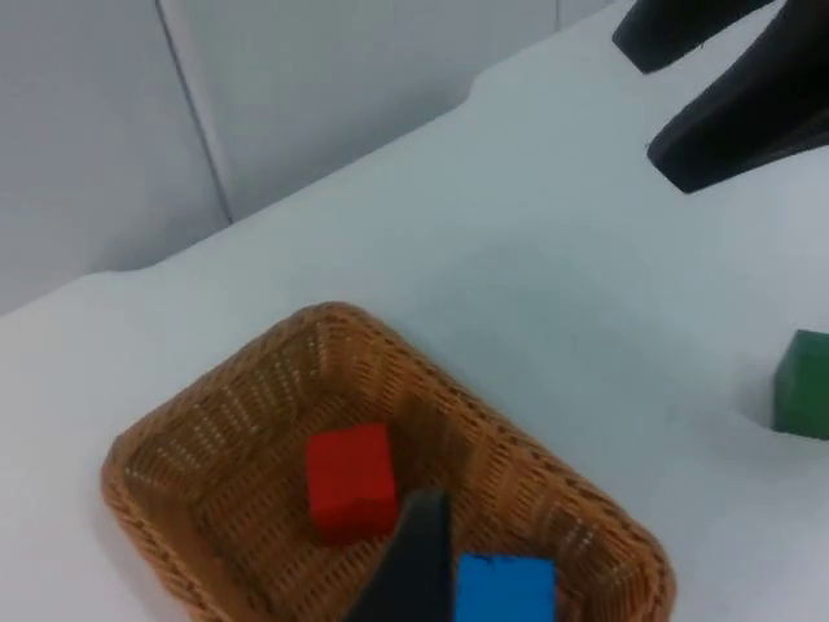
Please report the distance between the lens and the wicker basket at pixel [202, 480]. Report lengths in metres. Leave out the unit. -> 0.508
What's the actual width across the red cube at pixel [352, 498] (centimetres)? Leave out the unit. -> 4.8
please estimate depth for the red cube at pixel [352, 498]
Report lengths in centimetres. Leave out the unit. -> 44.4
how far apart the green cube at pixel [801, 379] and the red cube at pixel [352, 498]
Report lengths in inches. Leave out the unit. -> 11.1
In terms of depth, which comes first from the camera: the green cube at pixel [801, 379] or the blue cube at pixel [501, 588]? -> blue cube
